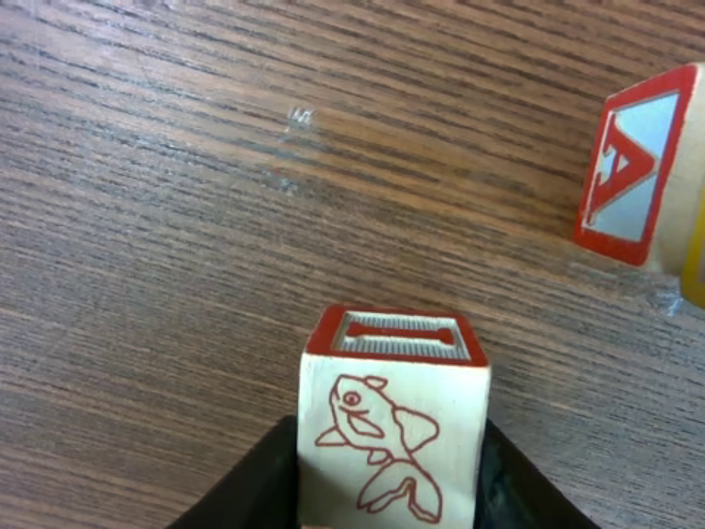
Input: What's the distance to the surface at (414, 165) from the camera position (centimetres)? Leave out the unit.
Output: 9.7
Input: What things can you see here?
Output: Two toy blocks, black gripper fingers, a wood-grain surface.
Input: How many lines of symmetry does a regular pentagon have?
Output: Five.
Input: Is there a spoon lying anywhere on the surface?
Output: No, there's no spoon.
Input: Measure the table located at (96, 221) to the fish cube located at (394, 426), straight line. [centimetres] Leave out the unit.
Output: 7.6
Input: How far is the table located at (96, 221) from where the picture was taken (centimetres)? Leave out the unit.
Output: 10.5
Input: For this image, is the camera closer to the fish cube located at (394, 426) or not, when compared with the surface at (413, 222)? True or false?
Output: True
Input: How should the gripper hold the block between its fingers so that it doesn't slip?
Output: Firmly, by two opposite flat sides.
